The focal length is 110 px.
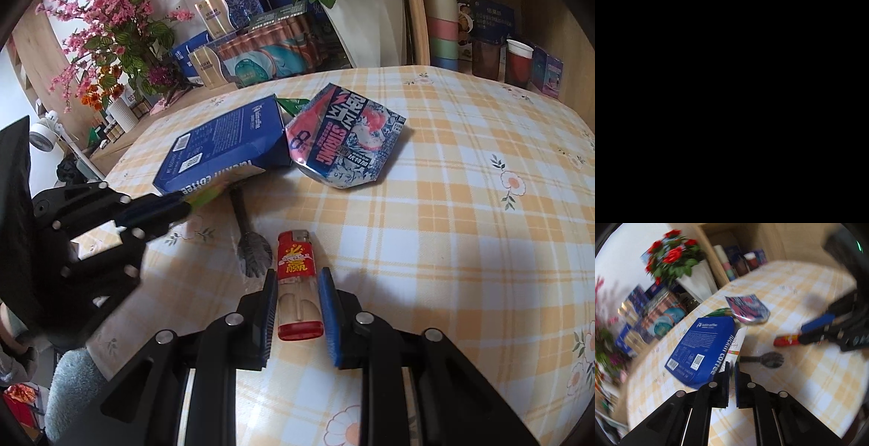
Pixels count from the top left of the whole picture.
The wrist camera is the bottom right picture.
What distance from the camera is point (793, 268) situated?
344mm

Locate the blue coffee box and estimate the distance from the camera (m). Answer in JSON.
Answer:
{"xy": [701, 346], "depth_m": 0.188}

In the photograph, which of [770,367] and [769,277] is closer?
[770,367]

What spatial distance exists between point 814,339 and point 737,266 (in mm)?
582

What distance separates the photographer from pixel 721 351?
0.549 feet

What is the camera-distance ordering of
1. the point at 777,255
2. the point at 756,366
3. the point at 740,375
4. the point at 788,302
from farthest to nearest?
the point at 777,255, the point at 788,302, the point at 756,366, the point at 740,375

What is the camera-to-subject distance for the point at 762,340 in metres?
0.191

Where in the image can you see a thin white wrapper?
(737, 343)

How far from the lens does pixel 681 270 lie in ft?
0.951

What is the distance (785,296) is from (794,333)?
131mm

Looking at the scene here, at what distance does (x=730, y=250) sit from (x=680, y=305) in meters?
0.578

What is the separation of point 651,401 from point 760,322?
0.364 metres

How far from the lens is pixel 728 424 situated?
11.6 centimetres

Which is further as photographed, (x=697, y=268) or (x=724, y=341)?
(x=697, y=268)

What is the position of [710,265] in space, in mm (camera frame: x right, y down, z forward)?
(-103, -348, 421)

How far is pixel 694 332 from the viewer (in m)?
0.227

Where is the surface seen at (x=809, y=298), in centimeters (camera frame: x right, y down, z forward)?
(20.2, -10.0, 20.4)

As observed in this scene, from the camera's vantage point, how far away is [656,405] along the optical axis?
0.592 ft

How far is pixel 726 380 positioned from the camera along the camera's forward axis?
0.291ft
